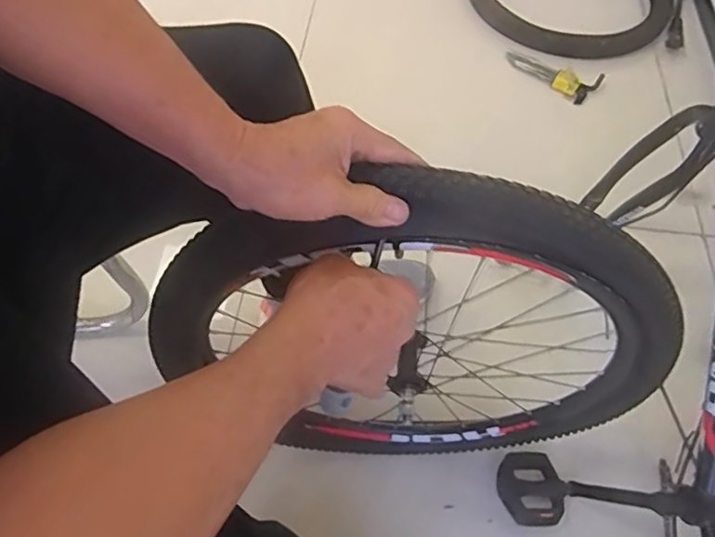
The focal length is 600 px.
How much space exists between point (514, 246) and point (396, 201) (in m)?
0.096

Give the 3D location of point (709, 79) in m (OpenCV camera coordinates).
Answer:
(0.745, -0.400, 1.275)

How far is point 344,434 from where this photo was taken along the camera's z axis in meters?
0.818

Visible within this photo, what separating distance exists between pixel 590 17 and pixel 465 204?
4.054ft

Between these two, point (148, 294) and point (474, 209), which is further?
point (148, 294)

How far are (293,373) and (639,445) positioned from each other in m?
0.685

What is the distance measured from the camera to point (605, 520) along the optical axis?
2.616ft

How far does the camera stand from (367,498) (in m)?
0.805

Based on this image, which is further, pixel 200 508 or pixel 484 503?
pixel 484 503

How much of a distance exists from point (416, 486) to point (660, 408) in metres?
0.354

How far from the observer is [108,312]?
0.866m

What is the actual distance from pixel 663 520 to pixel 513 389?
0.985ft

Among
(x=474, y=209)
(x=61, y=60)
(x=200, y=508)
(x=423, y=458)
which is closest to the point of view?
(x=200, y=508)

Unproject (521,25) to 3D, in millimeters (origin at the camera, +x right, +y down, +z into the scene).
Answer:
(373, -552, 1370)

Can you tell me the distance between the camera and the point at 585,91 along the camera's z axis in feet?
4.140

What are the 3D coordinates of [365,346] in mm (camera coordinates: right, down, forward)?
(5, 52, 405)

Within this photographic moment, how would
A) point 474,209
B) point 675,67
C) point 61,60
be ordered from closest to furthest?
1. point 61,60
2. point 474,209
3. point 675,67

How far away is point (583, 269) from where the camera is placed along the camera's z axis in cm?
46.9

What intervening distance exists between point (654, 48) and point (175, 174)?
1231 mm

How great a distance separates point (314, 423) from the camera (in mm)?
803

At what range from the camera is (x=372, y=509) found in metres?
0.796

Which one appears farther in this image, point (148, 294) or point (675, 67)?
point (675, 67)

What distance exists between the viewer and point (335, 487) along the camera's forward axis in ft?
2.641
